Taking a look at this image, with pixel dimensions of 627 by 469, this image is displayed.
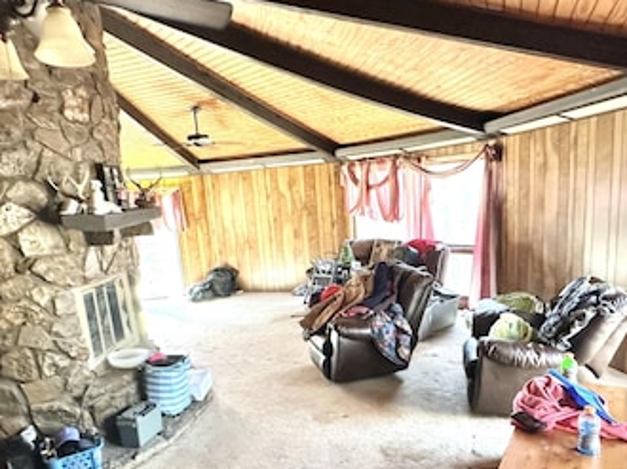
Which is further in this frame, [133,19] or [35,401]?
[133,19]

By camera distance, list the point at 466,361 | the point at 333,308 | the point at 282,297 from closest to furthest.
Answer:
the point at 466,361 < the point at 333,308 < the point at 282,297

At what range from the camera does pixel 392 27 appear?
268cm

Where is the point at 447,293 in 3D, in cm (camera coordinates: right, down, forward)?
(152, 70, 527)

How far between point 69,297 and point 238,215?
5488mm

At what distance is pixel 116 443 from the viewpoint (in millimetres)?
3050

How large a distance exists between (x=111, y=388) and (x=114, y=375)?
3.7 inches

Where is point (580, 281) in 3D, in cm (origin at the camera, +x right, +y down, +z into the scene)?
(207, 39, 359)

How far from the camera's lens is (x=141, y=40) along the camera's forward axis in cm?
417

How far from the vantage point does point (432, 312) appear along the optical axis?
5015mm

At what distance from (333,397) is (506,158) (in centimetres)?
329

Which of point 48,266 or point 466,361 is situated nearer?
point 48,266

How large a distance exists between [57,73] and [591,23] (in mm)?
2987

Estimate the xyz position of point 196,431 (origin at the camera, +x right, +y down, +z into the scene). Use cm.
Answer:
(-82, 142, 326)

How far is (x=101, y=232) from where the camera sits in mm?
2992

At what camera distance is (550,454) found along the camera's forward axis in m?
1.88

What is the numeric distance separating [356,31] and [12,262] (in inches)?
99.8

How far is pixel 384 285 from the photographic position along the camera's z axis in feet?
14.9

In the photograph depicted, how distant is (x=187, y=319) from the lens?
665 centimetres

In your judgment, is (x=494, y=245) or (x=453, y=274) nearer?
(x=494, y=245)

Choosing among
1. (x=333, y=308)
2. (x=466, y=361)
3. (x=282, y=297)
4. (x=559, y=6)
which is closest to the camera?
(x=559, y=6)

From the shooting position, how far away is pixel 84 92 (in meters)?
3.21

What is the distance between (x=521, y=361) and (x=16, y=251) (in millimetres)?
3136
